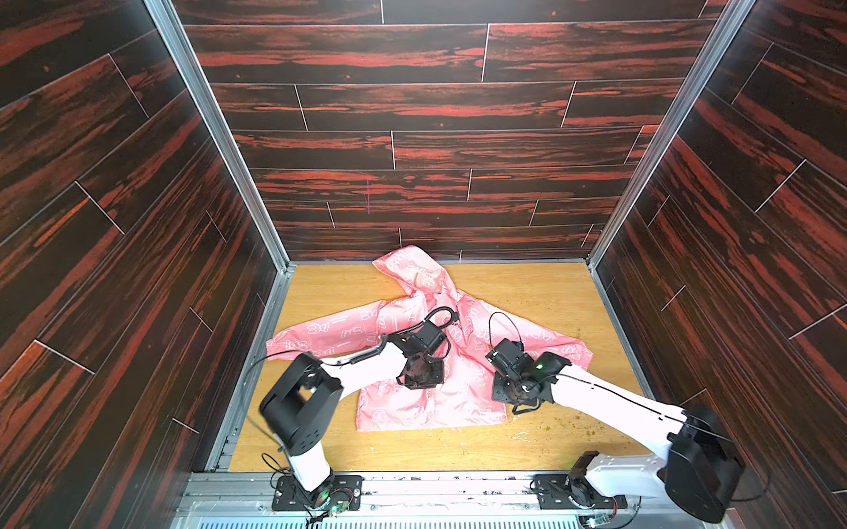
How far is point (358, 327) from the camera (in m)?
1.031
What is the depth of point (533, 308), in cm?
109.9
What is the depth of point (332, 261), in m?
1.257
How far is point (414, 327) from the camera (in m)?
0.741
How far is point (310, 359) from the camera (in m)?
0.480
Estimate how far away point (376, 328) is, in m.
1.004
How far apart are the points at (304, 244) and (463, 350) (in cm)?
69.8
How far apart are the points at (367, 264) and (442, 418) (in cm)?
56.3
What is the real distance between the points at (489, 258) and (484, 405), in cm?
59.2
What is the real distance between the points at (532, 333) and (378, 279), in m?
0.559
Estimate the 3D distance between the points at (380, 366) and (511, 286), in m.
0.720
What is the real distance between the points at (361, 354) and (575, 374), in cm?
36.8
